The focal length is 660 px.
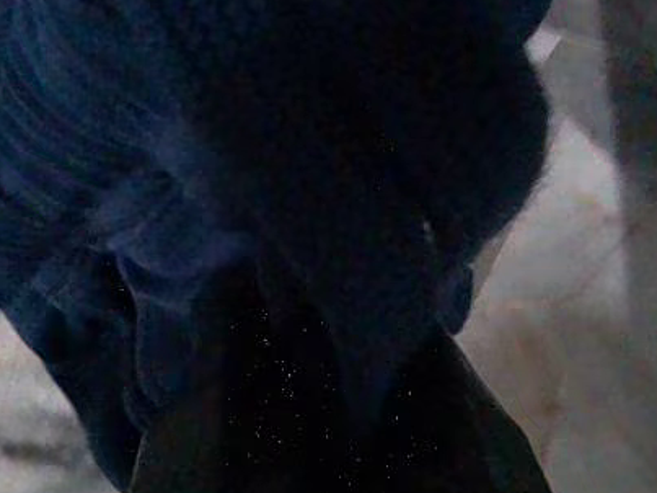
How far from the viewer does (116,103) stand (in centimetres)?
6.1

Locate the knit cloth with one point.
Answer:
[271, 105]

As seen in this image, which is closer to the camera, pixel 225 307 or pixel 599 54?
pixel 225 307

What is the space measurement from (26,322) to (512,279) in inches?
29.80

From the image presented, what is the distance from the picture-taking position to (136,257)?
0.088m

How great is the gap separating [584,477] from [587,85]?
1.735ft

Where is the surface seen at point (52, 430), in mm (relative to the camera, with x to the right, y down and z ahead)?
(-279, 186, 636)

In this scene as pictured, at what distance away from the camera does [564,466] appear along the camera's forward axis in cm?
72.3

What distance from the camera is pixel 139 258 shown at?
88 millimetres

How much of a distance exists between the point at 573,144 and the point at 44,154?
0.920 meters

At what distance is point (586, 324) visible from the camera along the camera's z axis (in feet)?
2.680

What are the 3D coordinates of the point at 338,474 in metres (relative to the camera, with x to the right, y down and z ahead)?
(0.001, 0.022, 0.063)

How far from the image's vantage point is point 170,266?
0.277 ft

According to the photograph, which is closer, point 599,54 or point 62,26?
point 62,26

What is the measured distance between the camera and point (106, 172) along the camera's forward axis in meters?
0.076

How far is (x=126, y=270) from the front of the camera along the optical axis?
9.3cm

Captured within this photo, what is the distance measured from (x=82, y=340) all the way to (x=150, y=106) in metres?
0.066

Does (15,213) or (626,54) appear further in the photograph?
(626,54)
